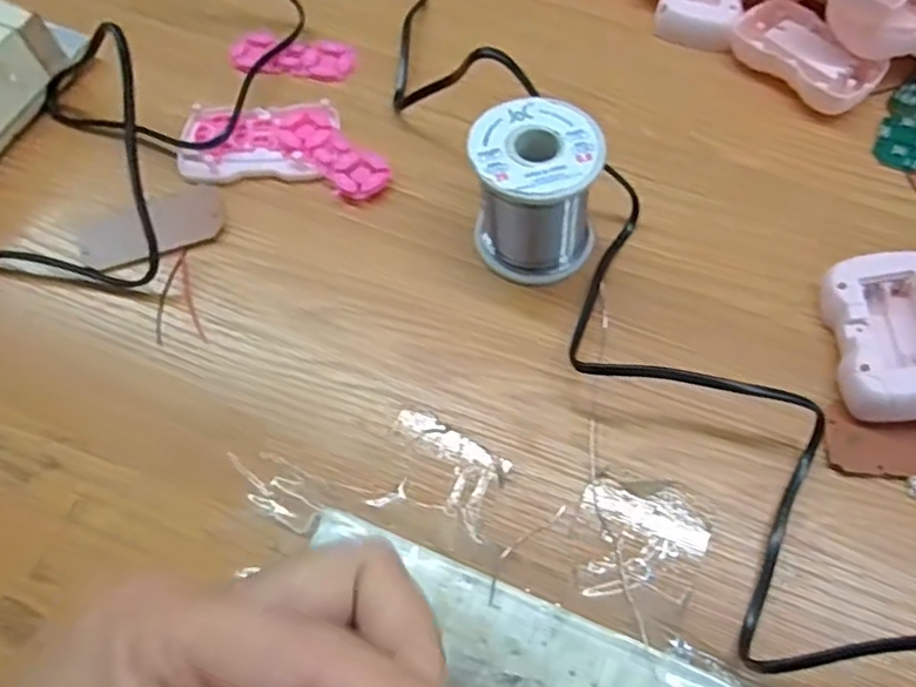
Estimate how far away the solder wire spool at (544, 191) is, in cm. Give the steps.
Opposite edges: (535, 97), (535, 286)
Actual span ~ 9.4 cm
Apparent span = 286 - 97 = 189 px
Focal length ~ 710 px
Depth = focal length * actual span / apparent span = 710 * 9.4 / 189 = 35.3 cm
